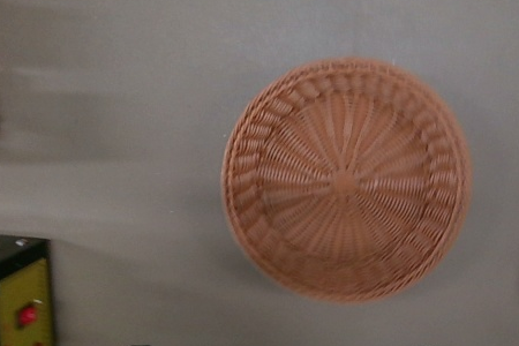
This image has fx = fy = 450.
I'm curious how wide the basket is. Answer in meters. 0.290
